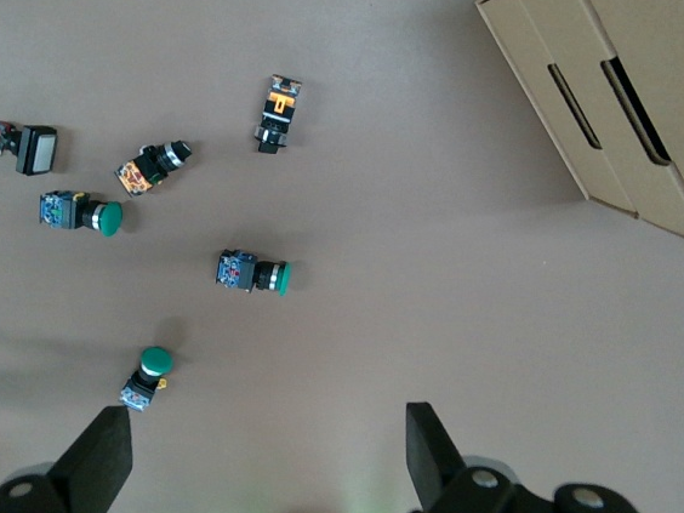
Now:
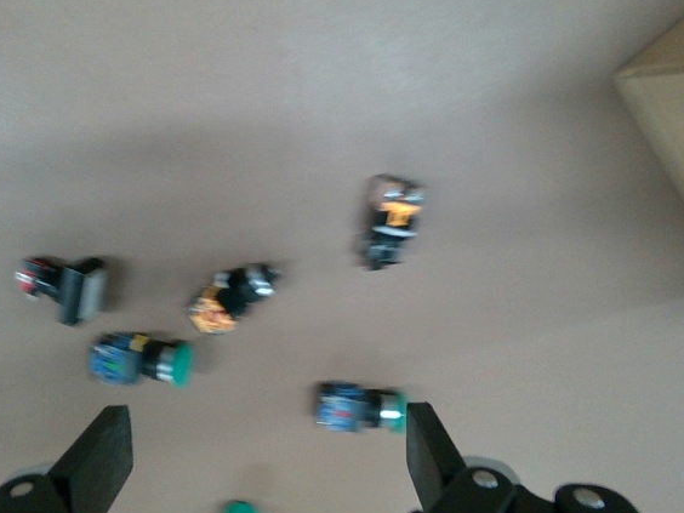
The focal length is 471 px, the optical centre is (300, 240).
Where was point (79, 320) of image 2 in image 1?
[33, 173]
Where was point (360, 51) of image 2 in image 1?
out of view
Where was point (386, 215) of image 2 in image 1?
[274, 104]
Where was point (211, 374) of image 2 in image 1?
[137, 233]
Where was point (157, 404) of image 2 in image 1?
[93, 254]
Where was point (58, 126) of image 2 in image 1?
[24, 14]
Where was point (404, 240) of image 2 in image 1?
[287, 127]
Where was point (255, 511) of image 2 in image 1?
[168, 354]
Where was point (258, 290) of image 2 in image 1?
[173, 161]
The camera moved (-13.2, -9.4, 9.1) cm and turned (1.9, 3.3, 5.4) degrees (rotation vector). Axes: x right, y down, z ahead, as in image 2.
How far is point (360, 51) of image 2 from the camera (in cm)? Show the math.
Match in image 1: out of view, so can't triangulate
Depth ≈ 35.9 cm
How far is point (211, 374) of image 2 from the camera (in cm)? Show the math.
Match in image 1: (137, 233)
Lens distortion: small
Corrected for the turn = (137, 233) rotated by (-1.9, -3.3, -5.4) degrees = (107, 266)
Disparity in y = 266 - 374 = -108 px
Pixels from centre = 266 - 240 = 26 px
Depth = (focal length * move down - pixels from centre * move ahead) / disparity = (471 * (-9.4) - 26 * 9.1) / (-108) = (-4427.4 - 236.6) / (-108) = -4664 / (-108) = 43.2 cm
